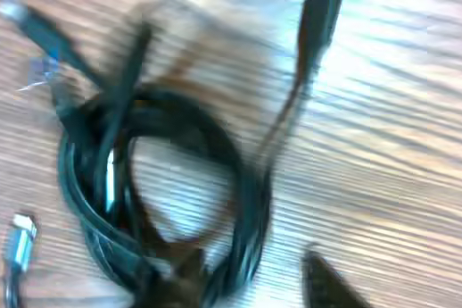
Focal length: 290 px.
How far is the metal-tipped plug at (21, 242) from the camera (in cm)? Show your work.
Physical span ≈ 1.4 cm
Edge pixels: (8, 239), (33, 245)
Span in the image = sqrt((33 - 8)^2 + (245 - 239)^2) = 26 px
Depth = focal length * physical span / span in the image = 290 * 1.4 / 26 = 15.6 cm
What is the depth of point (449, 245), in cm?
16.6
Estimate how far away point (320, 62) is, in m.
0.138
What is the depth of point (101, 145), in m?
0.143
